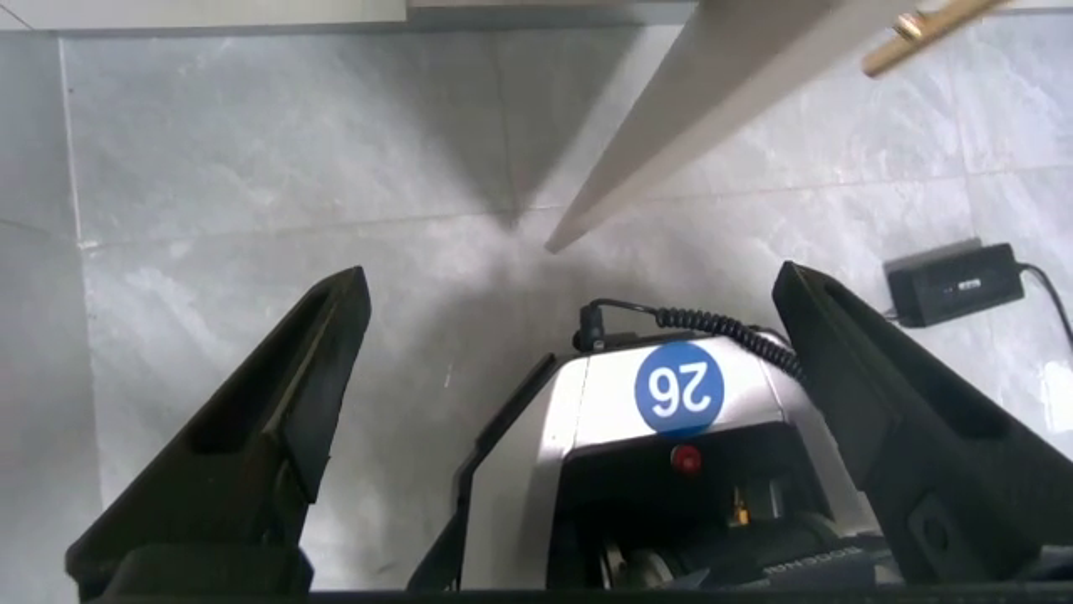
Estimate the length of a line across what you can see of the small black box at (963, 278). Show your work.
Real size ≈ 21.9 cm
Opposite edges: (891, 298), (1020, 263)
Apparent size = sqrt((1020 - 891)^2 + (298 - 263)^2) = 134 px
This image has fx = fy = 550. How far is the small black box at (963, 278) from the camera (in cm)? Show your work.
Distance = focal length * real size / apparent size = 550 * 21.9 / 134 = 89.9 cm
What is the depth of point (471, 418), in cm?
74.7
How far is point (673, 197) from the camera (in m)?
0.81
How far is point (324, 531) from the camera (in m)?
0.72
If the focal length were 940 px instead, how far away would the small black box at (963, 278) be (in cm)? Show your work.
Distance = focal length * real size / apparent size = 940 * 21.9 / 134 = 153.6 cm
